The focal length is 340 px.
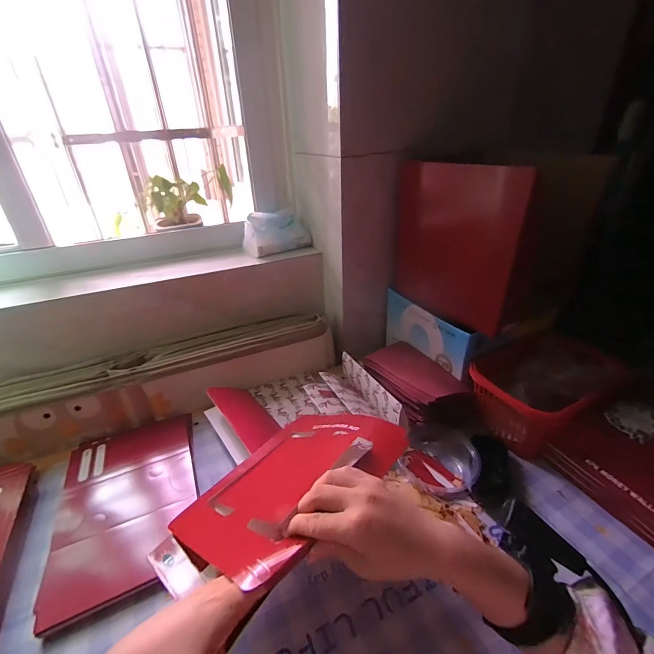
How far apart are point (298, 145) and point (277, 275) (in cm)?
38.7

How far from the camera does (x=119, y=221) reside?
3.076ft

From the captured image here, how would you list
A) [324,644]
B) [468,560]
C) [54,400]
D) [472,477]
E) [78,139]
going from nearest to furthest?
[468,560]
[324,644]
[472,477]
[54,400]
[78,139]

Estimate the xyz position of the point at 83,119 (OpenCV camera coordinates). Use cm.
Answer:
(-59.2, -50.5, 83.6)

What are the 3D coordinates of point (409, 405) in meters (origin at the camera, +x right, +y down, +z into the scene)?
(0.137, 0.129, 0.569)

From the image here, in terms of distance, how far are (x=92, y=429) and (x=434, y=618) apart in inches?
22.64

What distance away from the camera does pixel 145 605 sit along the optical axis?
400 mm

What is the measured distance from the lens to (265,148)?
73.0 centimetres

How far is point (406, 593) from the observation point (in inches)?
15.01

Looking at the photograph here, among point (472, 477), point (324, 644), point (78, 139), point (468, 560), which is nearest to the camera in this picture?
point (468, 560)

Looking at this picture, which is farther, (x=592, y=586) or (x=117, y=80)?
(x=117, y=80)

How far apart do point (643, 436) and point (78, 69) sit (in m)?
1.287

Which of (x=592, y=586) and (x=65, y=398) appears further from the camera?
(x=65, y=398)

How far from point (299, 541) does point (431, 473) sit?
27.9cm

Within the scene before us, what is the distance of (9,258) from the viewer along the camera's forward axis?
70.5cm

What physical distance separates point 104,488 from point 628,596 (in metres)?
0.671

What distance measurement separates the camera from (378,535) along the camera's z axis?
0.873 feet

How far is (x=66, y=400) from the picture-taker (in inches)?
22.10

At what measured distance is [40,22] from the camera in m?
0.722

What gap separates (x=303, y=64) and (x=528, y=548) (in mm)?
757

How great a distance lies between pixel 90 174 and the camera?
861 mm

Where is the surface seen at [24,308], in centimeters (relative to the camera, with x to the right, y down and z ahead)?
(-52.2, -3.1, 59.2)

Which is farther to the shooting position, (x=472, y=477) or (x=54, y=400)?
(x=54, y=400)
